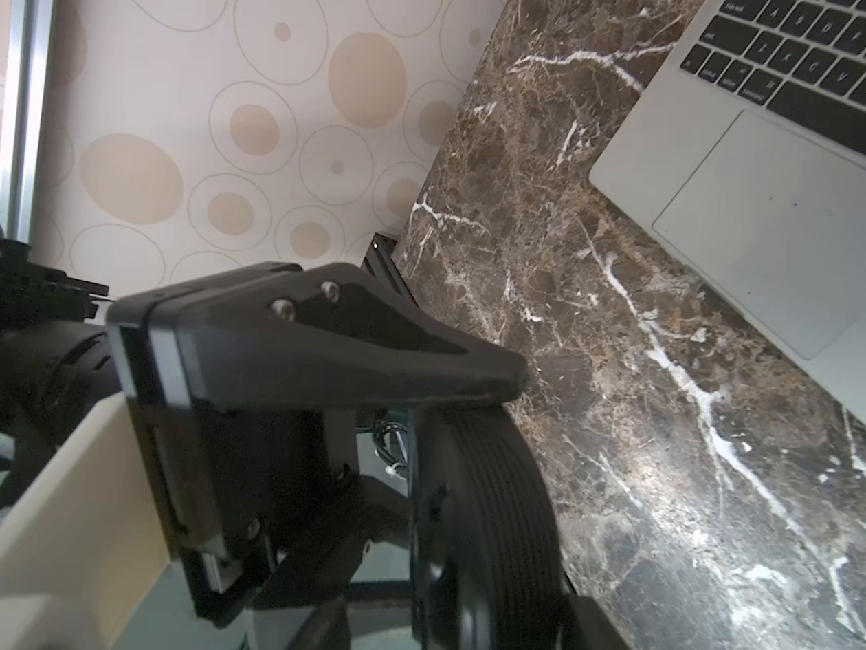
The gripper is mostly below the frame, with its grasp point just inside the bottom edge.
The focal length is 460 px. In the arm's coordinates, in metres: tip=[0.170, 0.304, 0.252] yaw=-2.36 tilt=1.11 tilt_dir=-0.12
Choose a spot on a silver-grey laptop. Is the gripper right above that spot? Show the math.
Silver-grey laptop: at (862, 152)
Going straight down, the gripper lands at: (459, 624)
Gap right in the picture: about 0.060 m
Gap up in the picture: about 0.193 m
Picture right, in the arm's axes = (cos(yaw), sin(yaw)) = (cos(-2.36), sin(-2.36)) = (-0.710, -0.704)
Picture up, in the arm's axes = (-sin(yaw), cos(yaw)) = (0.704, -0.710)
Move = gap right * picture right + gap up * picture up = 0.060 * (-0.710, -0.704) + 0.193 * (0.704, -0.710) = (0.093, -0.179) m
Target = tip + move = (0.170, 0.304) + (0.093, -0.179) = (0.263, 0.125) m
Distance to move = sqrt(0.093^2 + (-0.179)^2) = 0.202 m
Lined up (within 0.02 m)? 0.202 >= 0.02, so no
